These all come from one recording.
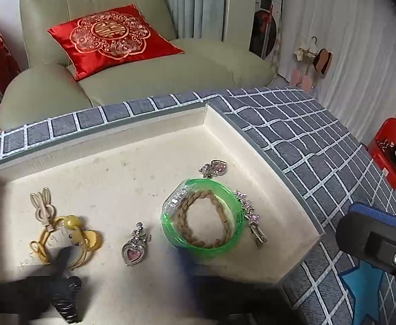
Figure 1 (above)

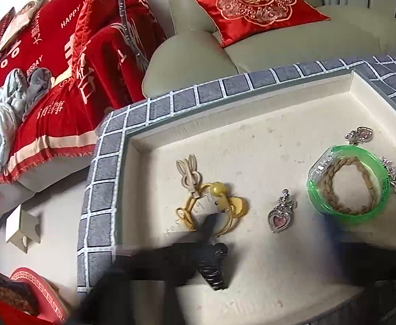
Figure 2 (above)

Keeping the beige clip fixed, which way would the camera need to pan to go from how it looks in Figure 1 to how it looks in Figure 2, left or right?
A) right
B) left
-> B)
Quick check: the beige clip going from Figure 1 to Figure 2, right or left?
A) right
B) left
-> A)
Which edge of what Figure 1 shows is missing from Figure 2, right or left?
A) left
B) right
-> B)
